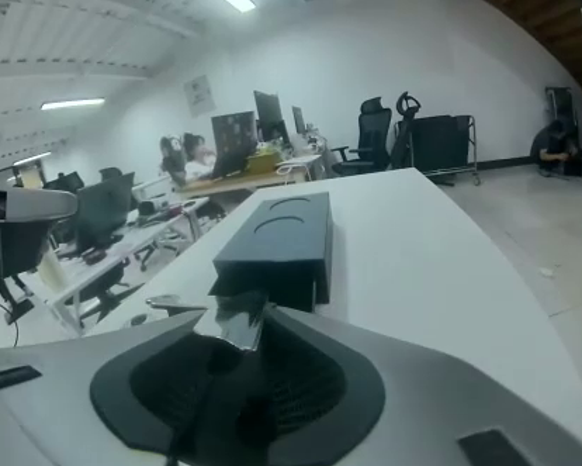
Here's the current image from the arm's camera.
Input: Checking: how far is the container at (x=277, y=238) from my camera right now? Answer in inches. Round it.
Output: ~12 in
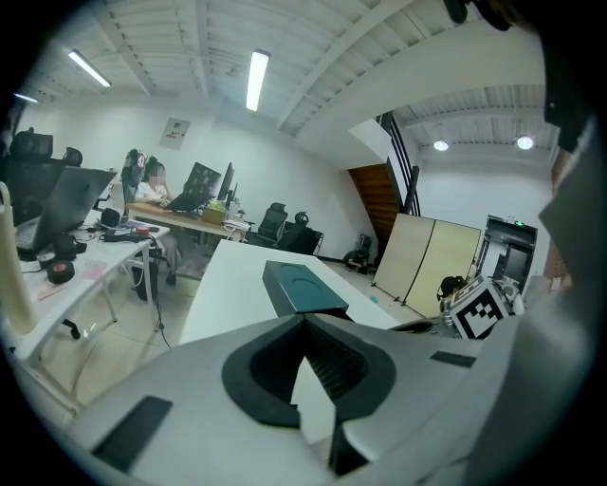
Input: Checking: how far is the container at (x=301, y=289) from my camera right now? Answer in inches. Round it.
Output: ~15 in
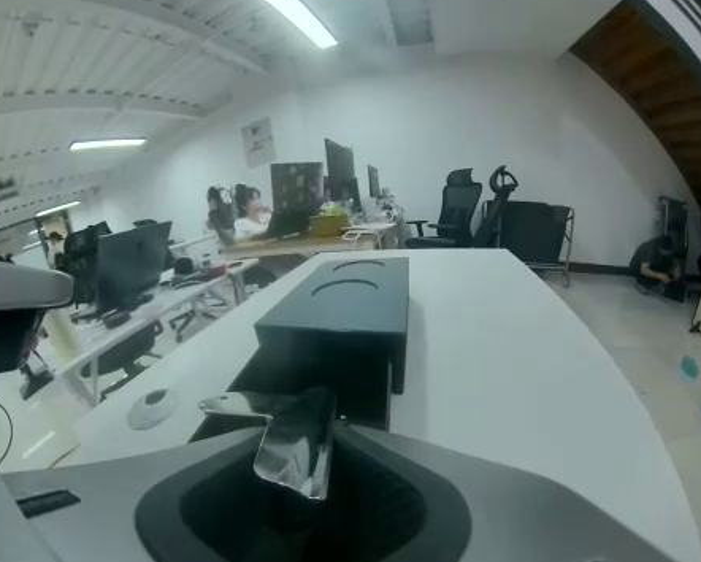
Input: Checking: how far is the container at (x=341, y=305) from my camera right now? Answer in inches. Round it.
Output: ~10 in
